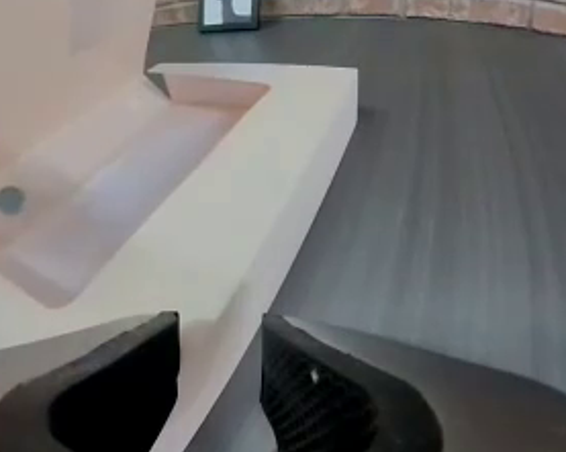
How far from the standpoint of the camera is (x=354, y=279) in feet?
0.607

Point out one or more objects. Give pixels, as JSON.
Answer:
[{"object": "inner pocket", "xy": [86, 189]}]

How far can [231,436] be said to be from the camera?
133 mm

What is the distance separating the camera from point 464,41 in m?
0.409

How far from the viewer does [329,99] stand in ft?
0.710

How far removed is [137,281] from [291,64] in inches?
15.16

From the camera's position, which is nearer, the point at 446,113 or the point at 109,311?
the point at 109,311

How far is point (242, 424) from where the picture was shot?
13.7cm

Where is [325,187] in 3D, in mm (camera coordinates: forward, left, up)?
(224, -31, 27)

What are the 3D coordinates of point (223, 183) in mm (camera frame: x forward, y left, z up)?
(158, 31, 22)

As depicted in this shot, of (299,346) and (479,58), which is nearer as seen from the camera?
(299,346)

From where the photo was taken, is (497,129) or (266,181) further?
(497,129)

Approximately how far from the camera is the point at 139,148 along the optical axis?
11.08 inches

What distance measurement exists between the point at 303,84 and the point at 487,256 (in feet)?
0.587

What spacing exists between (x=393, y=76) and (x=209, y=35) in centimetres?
42.3

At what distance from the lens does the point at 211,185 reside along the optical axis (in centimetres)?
15.7

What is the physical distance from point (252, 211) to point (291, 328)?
0.217ft

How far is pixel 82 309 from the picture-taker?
0.123 meters
